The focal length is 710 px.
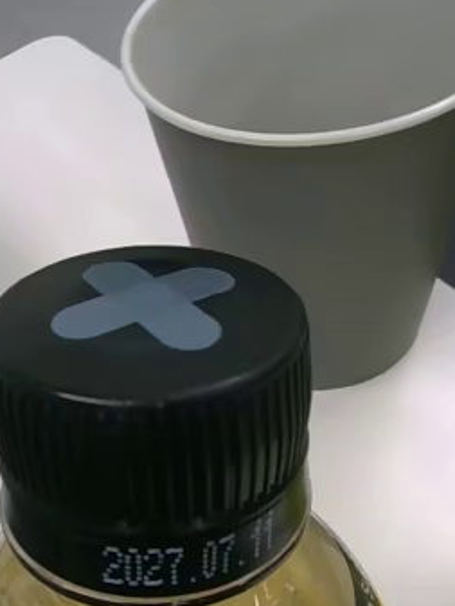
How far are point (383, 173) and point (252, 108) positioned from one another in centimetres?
20.0

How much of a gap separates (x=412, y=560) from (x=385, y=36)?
33.3 centimetres

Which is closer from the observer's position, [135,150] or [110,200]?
[110,200]

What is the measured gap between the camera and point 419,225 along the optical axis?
15.80 inches

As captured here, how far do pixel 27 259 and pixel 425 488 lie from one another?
1.312ft

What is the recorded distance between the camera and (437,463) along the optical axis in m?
0.466

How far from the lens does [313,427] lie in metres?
0.495

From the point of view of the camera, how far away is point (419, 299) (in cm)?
48.1

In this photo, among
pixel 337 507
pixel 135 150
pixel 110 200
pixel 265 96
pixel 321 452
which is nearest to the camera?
pixel 337 507

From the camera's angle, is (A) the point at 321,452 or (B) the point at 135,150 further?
(B) the point at 135,150

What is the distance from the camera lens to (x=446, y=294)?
1.845ft

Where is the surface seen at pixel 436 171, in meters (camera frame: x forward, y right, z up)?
(0.371, 0.102, 0.063)

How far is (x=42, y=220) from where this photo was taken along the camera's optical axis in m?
0.685

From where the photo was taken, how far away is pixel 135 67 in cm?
40.1

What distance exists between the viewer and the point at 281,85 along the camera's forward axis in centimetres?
52.4

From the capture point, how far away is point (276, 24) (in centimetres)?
49.7

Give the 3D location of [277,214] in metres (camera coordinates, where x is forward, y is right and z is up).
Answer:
(0.375, 0.025, 0.043)

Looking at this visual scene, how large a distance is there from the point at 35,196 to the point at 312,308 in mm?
381

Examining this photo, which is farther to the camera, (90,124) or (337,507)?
(90,124)

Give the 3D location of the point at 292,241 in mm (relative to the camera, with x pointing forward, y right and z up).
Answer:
(389, 34, 31)

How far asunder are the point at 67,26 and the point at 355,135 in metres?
1.715

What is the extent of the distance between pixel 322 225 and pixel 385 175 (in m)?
0.040

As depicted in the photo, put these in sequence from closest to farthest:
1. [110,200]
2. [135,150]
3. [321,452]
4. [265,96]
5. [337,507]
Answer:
[337,507]
[321,452]
[265,96]
[110,200]
[135,150]
